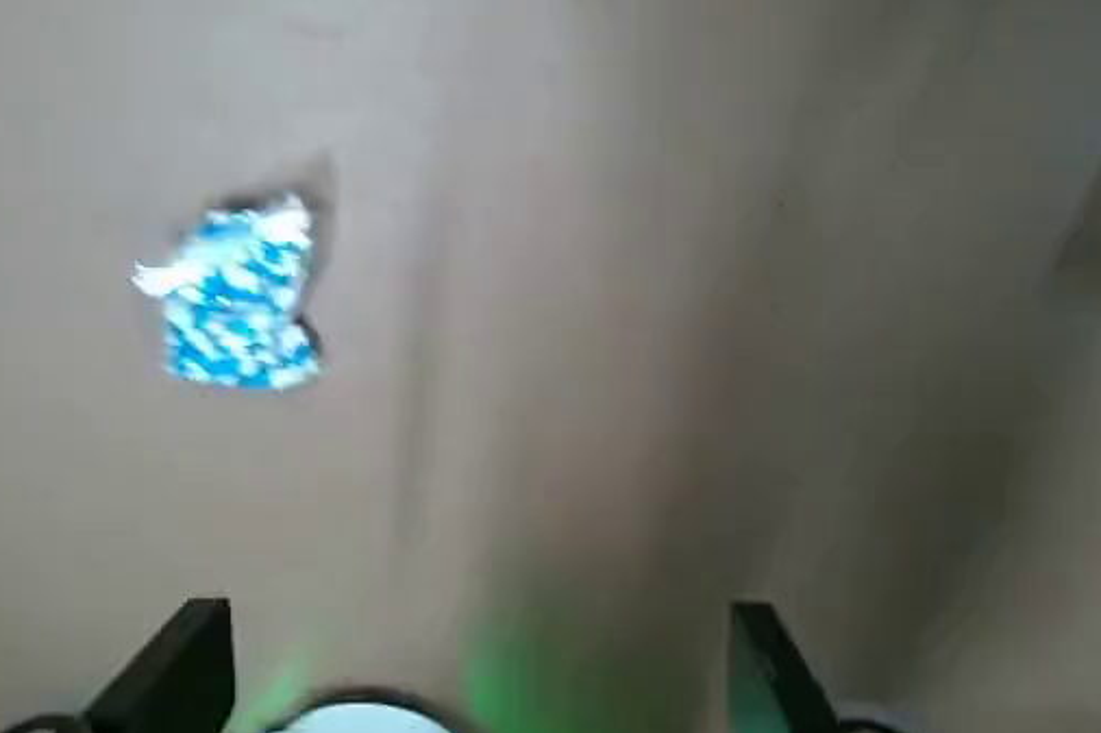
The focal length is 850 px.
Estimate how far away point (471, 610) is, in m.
0.588
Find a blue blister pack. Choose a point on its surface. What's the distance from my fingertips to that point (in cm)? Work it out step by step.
Where the fingertips would meet: at (485, 614), depth ≈ 15.6 cm
Blue blister pack: at (240, 299), depth ≈ 44.8 cm
Ahead = object depth − fingertip depth = 44.8 − 15.6 = 29.2 cm
Right of the fingertips ≈ -14.6 cm
Down from the fingertips ≈ -7.3 cm
Total distance = √(ahead² + right² + down²) = √(29.2² + (-14.6)² + (-7.3)²) = 33.5 cm
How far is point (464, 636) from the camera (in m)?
0.602
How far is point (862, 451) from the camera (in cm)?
50.1
